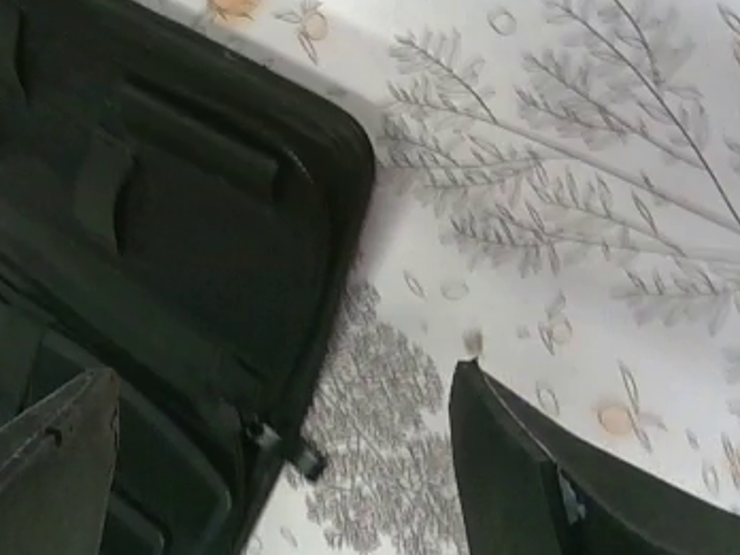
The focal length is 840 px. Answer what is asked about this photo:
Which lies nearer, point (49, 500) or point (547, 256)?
point (49, 500)

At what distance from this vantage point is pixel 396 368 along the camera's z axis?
24.8 centimetres

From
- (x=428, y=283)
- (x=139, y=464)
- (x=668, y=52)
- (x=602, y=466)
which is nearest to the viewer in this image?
(x=602, y=466)

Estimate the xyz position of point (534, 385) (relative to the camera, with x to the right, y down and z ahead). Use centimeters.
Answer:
(4.4, 2.9, 23.2)

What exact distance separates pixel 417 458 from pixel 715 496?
7.9 cm

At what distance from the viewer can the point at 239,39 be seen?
0.253 metres

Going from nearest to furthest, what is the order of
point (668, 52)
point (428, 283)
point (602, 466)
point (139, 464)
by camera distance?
point (602, 466), point (668, 52), point (428, 283), point (139, 464)

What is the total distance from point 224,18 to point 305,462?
0.461 ft

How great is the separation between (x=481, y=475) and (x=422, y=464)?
0.412 ft

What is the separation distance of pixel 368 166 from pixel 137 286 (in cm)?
10.0

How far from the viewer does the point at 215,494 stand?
262mm

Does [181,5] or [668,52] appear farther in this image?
[181,5]

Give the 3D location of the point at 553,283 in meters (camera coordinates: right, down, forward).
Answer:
(0.048, 0.002, 0.226)

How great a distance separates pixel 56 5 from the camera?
22.6 centimetres

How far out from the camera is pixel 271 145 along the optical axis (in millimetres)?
206

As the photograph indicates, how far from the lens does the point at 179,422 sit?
0.268 meters

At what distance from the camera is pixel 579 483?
9.4cm

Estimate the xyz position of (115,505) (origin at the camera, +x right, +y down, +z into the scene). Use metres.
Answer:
(-0.089, 0.080, 0.286)

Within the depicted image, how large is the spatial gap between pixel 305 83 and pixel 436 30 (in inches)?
1.66

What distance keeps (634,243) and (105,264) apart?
161 mm

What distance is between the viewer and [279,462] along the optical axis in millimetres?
263

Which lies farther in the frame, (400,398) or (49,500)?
(400,398)

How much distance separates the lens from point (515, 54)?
0.723ft
